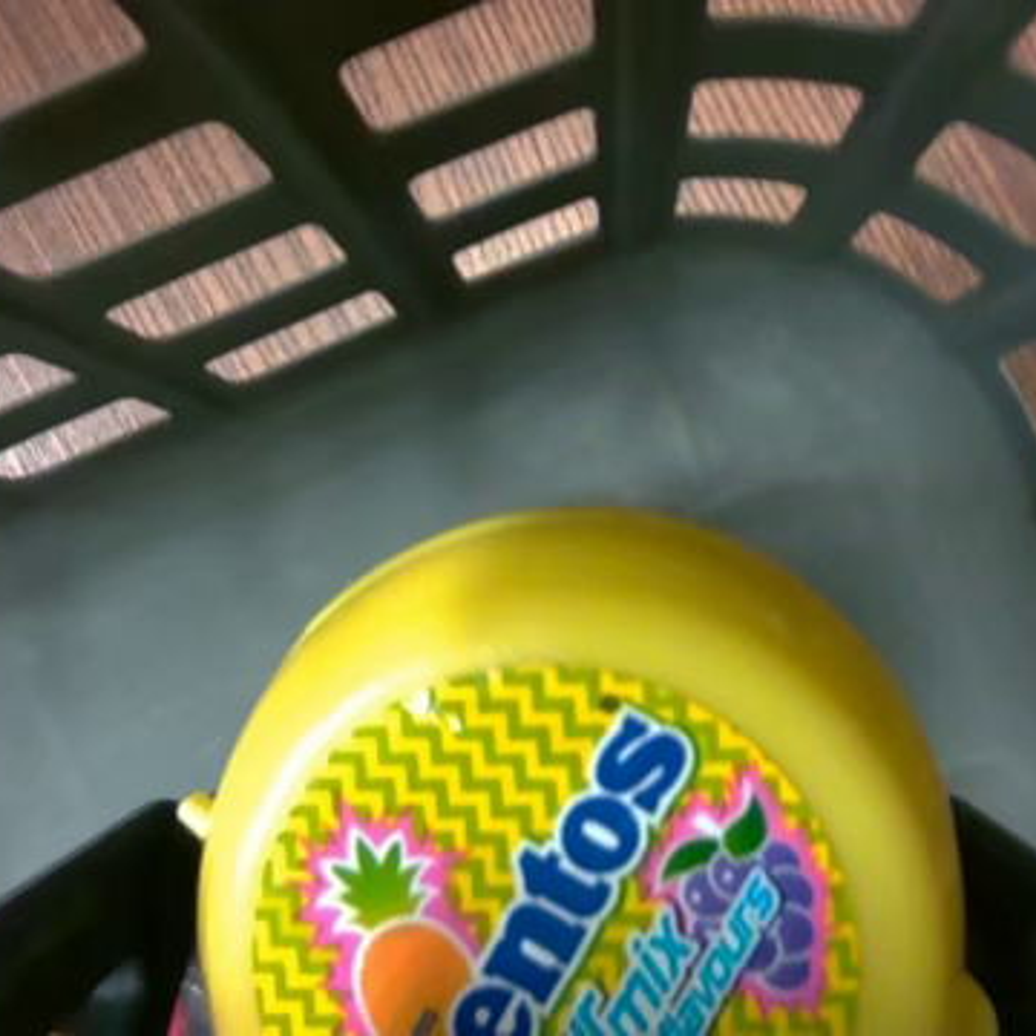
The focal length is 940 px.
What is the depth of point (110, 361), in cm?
11.1
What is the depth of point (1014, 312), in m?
0.117
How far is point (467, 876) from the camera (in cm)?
6.0
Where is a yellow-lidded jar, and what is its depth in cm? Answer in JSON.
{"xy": [579, 815], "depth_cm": 5.9}
